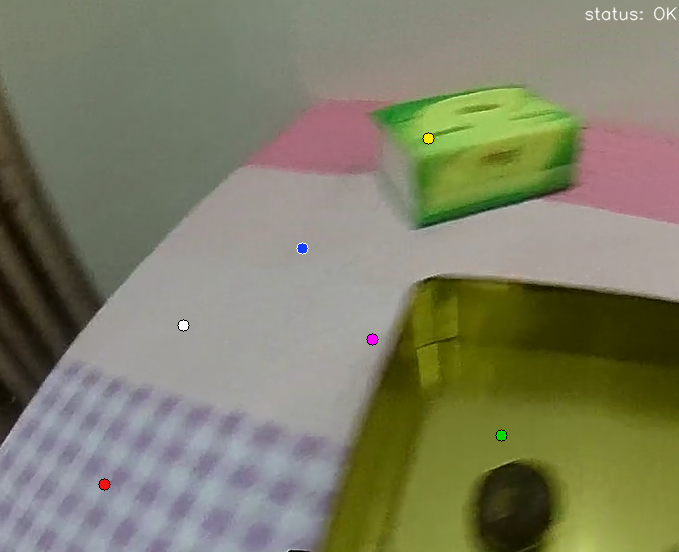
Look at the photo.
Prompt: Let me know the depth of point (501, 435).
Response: approx. 0.253m

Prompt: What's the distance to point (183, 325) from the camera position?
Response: approx. 0.373m

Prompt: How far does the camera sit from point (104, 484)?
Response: approx. 0.287m

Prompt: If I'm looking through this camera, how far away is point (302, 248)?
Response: approx. 0.410m

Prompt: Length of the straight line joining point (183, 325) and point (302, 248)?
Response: approx. 0.100m

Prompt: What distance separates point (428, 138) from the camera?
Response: approx. 0.377m

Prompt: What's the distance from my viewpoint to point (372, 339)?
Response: approx. 0.324m

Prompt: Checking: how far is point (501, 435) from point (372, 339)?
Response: approx. 0.099m

